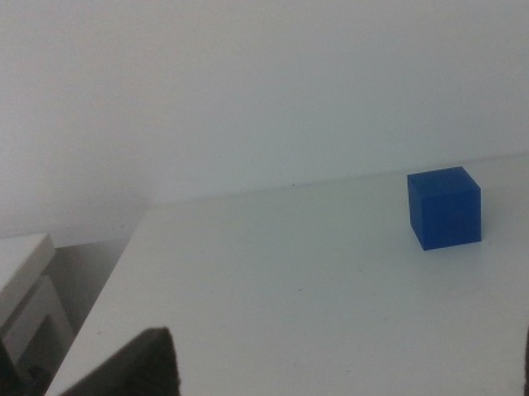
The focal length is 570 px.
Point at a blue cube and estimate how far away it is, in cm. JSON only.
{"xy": [443, 190], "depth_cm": 47.3}
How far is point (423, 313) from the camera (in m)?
0.419
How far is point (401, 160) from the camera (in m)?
0.651
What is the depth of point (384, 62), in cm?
60.0
